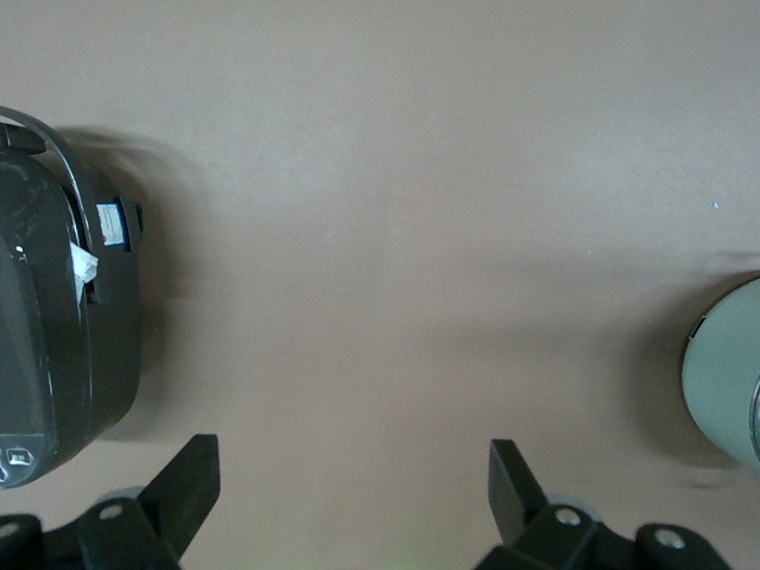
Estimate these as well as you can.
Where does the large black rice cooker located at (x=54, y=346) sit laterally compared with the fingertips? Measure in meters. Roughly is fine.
0.31 m left
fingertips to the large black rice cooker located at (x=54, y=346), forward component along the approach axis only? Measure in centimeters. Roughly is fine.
27 cm
